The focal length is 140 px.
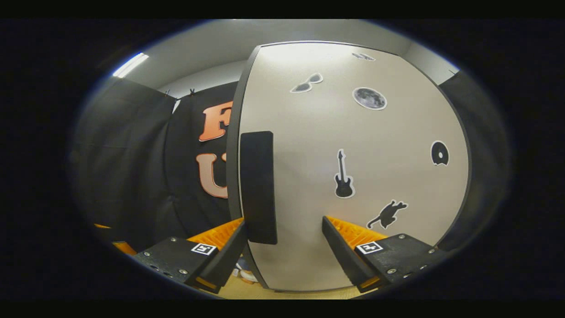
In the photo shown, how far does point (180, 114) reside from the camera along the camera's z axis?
0.643 metres

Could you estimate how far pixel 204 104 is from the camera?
0.696m

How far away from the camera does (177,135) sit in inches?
25.20

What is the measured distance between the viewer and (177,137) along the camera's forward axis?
0.642 meters
